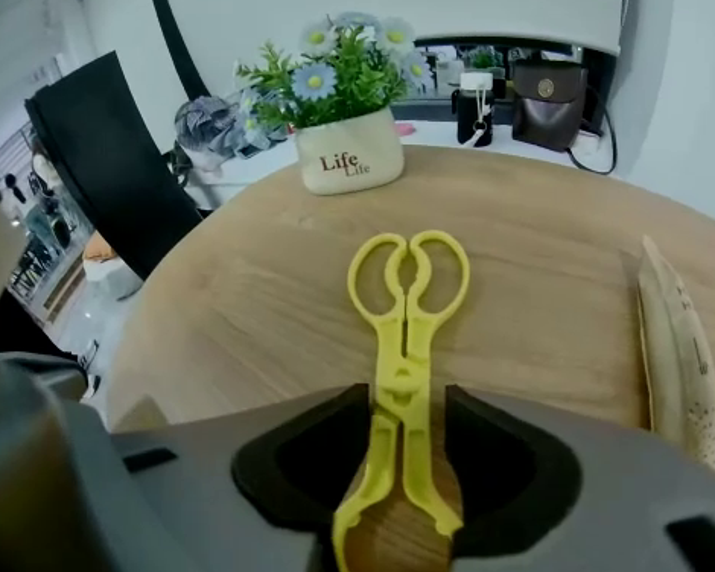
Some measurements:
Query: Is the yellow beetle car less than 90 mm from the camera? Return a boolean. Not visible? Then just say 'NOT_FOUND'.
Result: NOT_FOUND
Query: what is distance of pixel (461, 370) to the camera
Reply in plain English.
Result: The camera is separated from pixel (461, 370) by 107 mm.
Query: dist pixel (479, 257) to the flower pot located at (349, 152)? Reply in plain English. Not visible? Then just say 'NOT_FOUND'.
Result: The flower pot located at (349, 152) lies at a distance from pixel (479, 257) of about 167 mm.
